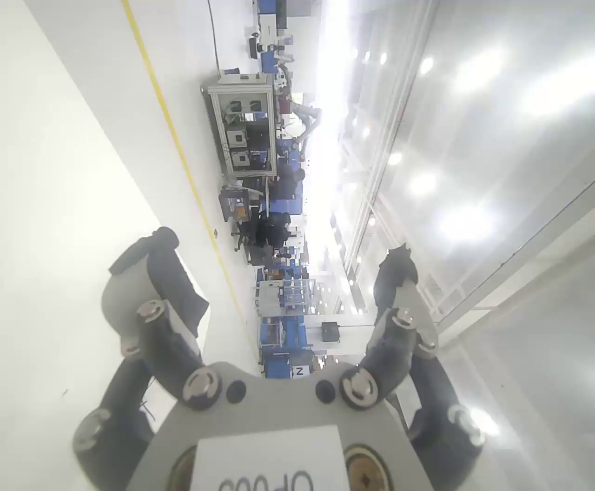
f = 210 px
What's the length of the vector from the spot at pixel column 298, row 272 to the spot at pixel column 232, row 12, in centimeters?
roughly 584 centimeters
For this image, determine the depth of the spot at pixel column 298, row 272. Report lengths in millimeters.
Estimated at 6396 millimeters.
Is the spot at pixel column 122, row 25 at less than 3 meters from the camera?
yes
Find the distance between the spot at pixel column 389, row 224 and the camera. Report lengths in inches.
218 inches, roughly.
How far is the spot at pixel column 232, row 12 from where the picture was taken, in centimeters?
370 centimeters.
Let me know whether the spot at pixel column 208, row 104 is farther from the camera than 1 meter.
yes
